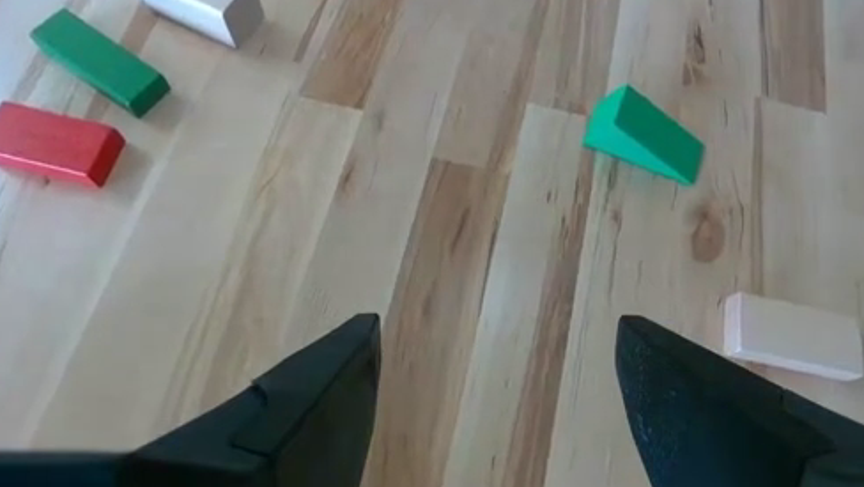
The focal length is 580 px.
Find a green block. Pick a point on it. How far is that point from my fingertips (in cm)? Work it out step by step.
Where the fingertips would meet: pixel (508, 344), depth: about 11.0 cm
Green block: pixel (110, 69), depth: about 30.7 cm
Forward = object depth - fingertip depth = 30.7 - 11.0 = 19.7 cm
Right of the fingertips: about -19.6 cm
Down from the fingertips: about -11.3 cm
Distance = sqrt(forward^2 + right^2 + down^2) = sqrt(19.7^2 + (-19.6)^2 + (-11.3)^2) = 30.0 cm
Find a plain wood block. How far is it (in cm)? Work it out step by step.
Pixel: (783, 335)
Opposite edges: (724, 322), (861, 351)
Apparent size = sqrt((861 - 724)^2 + (351 - 322)^2) = 140 px
Physical size: about 6.4 cm
Depth = focal length * physical size / apparent size = 580 * 6.4 / 140 = 26.5 cm
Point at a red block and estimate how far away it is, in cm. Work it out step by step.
Pixel: (59, 147)
Opposite edges: (43, 174), (57, 113)
Apparent size = sqrt((57 - 43)^2 + (174 - 113)^2) = 63 px
Physical size: about 3.3 cm
Depth = focal length * physical size / apparent size = 580 * 3.3 / 63 = 30.4 cm
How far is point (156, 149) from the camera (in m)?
0.305
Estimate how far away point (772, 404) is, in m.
0.072
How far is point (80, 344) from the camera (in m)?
0.265
